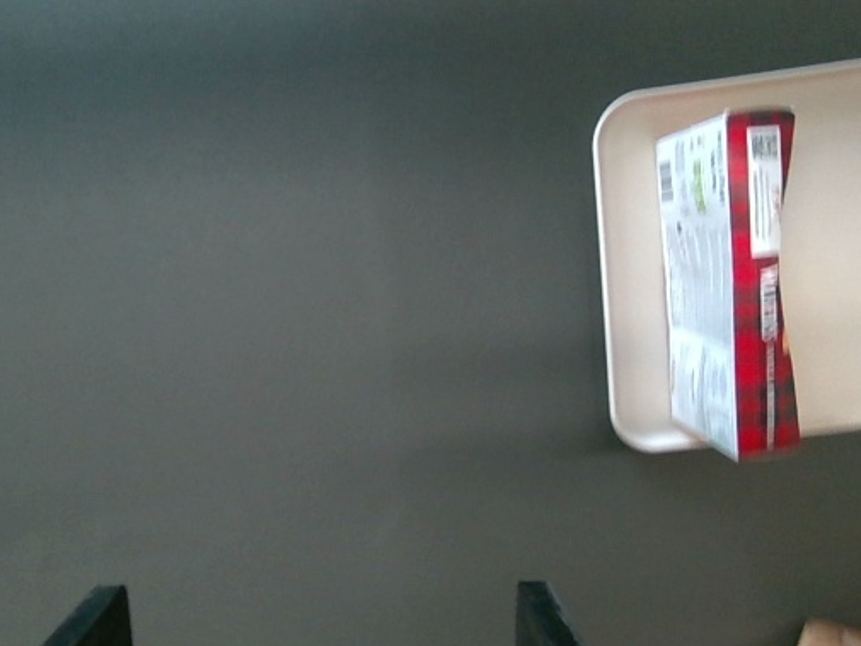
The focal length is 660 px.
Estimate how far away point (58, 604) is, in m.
0.572
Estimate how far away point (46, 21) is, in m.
0.483
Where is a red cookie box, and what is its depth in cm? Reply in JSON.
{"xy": [733, 283], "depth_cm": 39.6}
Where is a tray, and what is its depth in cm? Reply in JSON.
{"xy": [626, 265], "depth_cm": 49.9}
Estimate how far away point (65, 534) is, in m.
0.559
